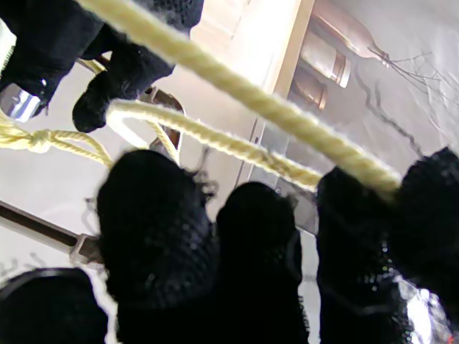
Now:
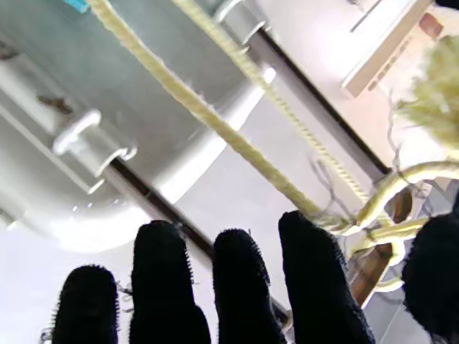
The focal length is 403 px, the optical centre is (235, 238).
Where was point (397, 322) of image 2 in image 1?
hidden
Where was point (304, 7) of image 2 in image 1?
out of view
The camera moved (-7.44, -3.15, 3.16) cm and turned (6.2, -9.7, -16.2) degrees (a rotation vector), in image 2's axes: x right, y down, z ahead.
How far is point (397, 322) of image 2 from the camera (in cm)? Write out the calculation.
Match in image 1: hidden, so can't triangulate
Depth: about 55.8 cm
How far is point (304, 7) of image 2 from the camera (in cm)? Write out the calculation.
Match in image 1: out of view, so can't triangulate
Depth: about 55.4 cm
